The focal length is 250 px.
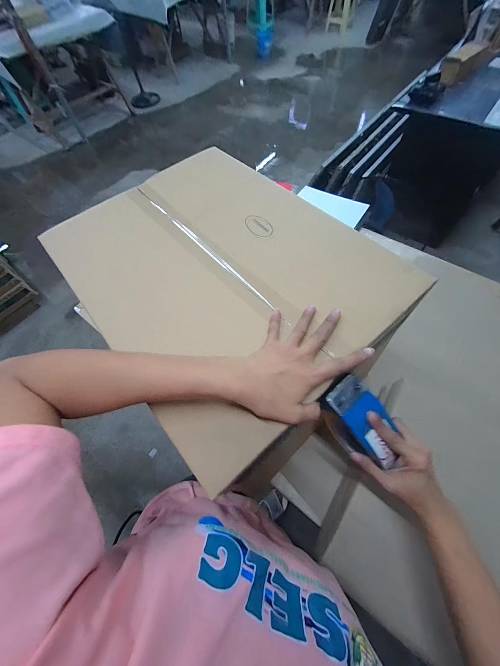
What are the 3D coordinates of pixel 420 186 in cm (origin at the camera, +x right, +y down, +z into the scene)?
(134.8, -116.2, 196.0)

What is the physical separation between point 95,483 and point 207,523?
5.146 ft

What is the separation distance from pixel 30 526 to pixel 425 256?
1.069 meters

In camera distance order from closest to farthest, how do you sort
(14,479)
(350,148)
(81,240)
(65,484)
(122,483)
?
(14,479) → (65,484) → (81,240) → (122,483) → (350,148)

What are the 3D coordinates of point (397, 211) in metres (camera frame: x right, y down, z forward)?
(1.268, -1.047, 2.140)

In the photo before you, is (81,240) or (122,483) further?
(122,483)

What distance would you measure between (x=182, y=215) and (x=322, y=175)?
2121 mm

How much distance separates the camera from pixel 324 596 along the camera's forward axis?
0.216 metres

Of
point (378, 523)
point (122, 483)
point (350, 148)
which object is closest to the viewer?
point (378, 523)

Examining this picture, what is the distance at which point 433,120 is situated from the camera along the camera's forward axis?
1692 mm

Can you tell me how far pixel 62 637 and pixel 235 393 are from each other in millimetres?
168

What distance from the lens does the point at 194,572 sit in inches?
7.12

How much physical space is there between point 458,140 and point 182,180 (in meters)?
2.178

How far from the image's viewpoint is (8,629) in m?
0.109

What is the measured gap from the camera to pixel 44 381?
217 millimetres

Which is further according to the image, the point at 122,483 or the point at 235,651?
the point at 122,483

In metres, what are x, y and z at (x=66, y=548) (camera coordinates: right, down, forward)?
(-0.113, 0.133, 0.152)

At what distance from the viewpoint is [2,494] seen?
0.146 m

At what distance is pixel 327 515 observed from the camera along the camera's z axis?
50.9cm

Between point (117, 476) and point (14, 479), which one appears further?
point (117, 476)

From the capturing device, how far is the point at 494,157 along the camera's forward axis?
159.7 cm

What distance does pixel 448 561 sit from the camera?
1.001 feet

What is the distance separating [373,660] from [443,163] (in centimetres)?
253.8
